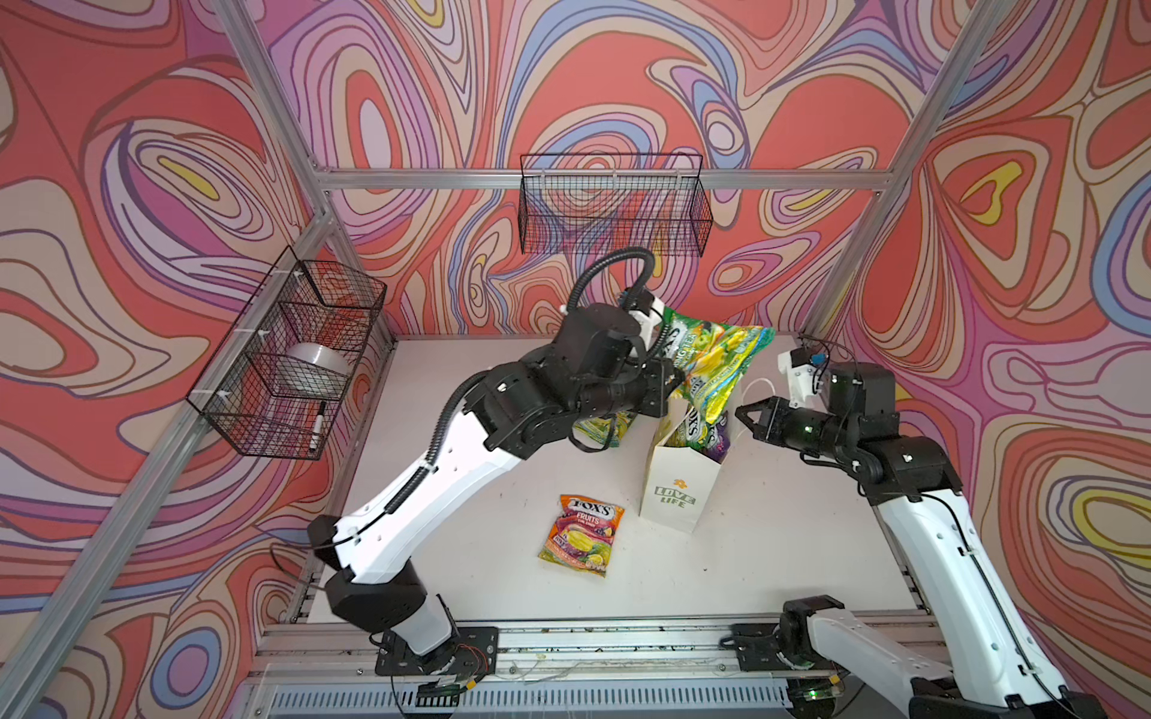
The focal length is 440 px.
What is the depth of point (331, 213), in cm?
95.5
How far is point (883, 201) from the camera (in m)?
0.95
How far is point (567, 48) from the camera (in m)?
0.78
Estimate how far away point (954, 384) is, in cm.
78.4
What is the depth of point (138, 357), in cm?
55.3
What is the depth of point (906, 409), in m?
0.89
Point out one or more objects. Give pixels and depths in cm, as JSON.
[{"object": "orange fruits candy bag", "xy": [582, 531], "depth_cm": 84.8}, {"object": "silver tape roll", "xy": [322, 355], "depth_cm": 75.0}, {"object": "aluminium front rail", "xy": [282, 652], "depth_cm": 75.6}]
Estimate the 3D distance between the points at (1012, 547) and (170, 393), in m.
1.25
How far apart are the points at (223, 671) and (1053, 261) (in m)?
1.37
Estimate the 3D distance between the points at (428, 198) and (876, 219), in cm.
100.0
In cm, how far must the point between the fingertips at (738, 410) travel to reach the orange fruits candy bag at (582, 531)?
37.7
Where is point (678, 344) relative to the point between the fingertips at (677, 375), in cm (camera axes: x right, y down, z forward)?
-0.3, -4.0, -2.0
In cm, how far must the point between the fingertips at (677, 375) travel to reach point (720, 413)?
9.0
